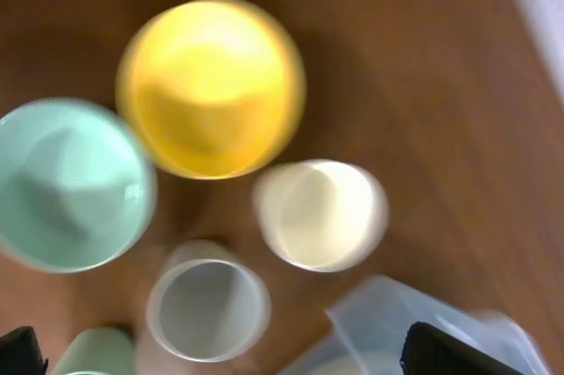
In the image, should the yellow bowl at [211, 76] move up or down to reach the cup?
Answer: down
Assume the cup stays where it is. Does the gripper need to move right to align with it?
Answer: yes
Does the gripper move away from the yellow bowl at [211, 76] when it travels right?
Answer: yes
